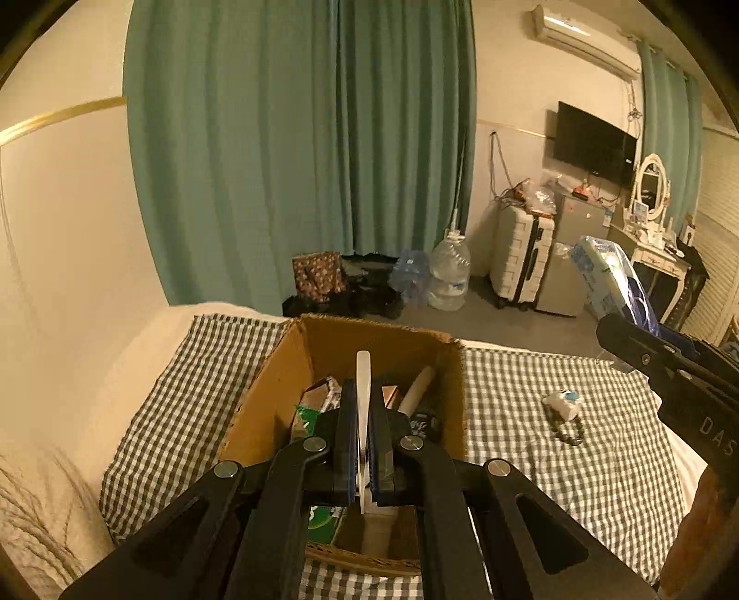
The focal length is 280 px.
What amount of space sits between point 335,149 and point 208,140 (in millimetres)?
1163

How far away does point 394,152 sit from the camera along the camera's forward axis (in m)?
1.670

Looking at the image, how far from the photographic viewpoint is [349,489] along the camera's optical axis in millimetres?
64

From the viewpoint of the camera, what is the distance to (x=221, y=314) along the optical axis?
0.591m

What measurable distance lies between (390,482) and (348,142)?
200.2cm

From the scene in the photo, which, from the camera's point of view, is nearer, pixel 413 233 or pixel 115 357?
pixel 115 357

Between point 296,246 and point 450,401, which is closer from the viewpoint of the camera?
point 450,401

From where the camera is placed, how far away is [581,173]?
1278 mm

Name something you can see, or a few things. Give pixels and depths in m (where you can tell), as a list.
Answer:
- checked cloth (578,462): 0.301 m
- water jug (448,273)
- suitcase (522,263): 1.437 m
- thin clear plastic comb (363,383)
- open cardboard box (259,393): 0.295 m

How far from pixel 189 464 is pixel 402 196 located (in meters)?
1.924

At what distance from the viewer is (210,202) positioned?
76.0 centimetres

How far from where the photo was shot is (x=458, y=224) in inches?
71.88

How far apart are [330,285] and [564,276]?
1.455 meters

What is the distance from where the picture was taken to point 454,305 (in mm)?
1595

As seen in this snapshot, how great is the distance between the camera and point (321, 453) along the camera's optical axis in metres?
0.073

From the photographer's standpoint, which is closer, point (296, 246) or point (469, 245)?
point (296, 246)

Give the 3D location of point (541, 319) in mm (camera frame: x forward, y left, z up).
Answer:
(1553, -1177, -18)

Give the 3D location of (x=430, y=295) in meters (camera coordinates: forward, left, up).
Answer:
(1.609, -0.421, 0.123)
